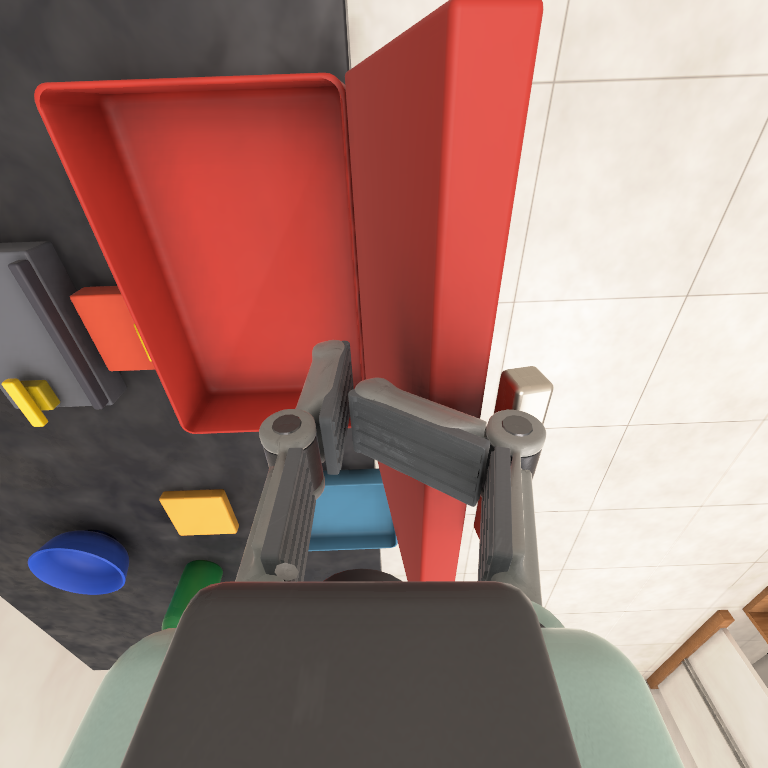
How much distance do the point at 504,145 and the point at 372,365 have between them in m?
0.172

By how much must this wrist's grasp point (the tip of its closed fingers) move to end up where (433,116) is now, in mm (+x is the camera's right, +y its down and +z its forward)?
(11, -58, -56)

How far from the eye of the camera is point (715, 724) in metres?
2.364

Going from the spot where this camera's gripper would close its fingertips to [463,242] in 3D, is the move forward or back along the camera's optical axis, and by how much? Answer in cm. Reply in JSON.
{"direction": "back", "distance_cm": 4.7}

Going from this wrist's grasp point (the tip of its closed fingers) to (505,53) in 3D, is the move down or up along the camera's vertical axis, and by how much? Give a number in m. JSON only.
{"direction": "up", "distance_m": 0.063}

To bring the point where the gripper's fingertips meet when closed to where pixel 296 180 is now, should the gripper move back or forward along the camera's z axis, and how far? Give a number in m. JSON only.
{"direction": "forward", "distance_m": 0.134}

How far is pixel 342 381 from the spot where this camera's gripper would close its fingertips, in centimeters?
1.8

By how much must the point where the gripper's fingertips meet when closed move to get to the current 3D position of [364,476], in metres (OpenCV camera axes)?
(-0.022, 0.103, 0.300)

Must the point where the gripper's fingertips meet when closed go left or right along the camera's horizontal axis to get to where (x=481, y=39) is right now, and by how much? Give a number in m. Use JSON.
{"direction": "right", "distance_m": 0.018}

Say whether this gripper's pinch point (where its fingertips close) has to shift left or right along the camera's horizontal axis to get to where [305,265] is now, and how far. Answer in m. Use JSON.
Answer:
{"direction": "left", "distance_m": 0.062}

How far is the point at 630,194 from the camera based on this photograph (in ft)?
3.106

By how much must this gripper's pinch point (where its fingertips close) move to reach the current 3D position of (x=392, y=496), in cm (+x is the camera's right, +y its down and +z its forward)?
(0.6, 6.7, 10.0)

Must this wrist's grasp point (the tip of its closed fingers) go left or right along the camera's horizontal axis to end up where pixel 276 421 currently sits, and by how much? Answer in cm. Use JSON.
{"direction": "left", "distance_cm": 2.9}

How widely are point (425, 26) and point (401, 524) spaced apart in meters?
0.203

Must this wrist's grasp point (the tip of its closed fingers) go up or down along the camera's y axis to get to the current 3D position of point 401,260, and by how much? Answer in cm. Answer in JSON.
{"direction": "up", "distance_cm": 4.3}

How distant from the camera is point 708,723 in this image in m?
2.417

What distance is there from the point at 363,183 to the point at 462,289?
0.114 m

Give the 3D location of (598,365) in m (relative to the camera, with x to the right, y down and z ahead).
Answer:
(0.695, -0.060, 1.242)

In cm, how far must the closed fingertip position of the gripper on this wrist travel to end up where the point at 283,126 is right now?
21.7

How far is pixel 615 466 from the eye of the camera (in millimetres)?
1527
